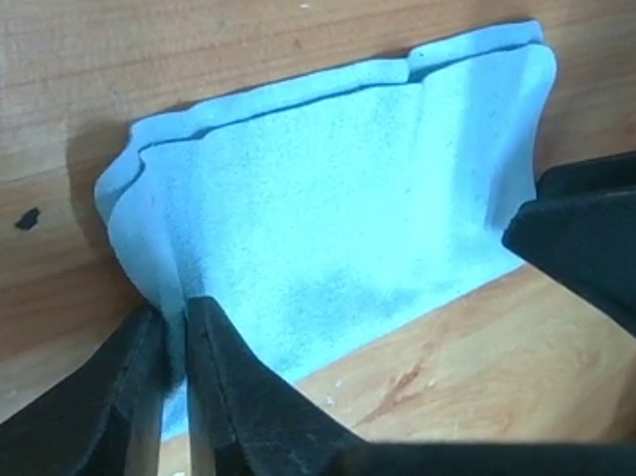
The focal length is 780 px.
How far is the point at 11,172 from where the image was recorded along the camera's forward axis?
0.390 feet

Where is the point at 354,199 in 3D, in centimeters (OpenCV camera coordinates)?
(0.7, -0.8, 17.6)

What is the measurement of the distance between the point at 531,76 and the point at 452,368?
0.09 meters

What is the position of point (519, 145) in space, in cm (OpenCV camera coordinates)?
(5.0, -2.4, 21.2)

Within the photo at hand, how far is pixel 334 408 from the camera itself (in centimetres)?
20.5

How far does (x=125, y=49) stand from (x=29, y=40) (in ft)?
0.06

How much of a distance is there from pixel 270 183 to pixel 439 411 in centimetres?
11.4

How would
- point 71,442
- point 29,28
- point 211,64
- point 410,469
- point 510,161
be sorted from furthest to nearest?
point 510,161, point 211,64, point 29,28, point 71,442, point 410,469

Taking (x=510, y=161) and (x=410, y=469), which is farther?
(x=510, y=161)

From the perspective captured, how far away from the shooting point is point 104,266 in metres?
0.14

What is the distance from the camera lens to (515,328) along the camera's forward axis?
0.836 ft

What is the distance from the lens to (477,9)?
18.4cm

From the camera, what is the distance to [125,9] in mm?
122

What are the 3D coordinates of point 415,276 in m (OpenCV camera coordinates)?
(0.023, 0.009, 0.201)

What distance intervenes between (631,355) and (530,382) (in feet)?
0.23

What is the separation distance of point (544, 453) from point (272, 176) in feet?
0.41

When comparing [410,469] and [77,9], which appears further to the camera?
[77,9]

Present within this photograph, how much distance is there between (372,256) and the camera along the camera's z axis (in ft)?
0.61

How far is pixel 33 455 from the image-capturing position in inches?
2.82

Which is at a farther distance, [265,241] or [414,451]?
[265,241]

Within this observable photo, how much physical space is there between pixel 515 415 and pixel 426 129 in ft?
0.43

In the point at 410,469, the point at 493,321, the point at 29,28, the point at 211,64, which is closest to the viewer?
the point at 410,469

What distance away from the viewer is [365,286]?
0.19 m
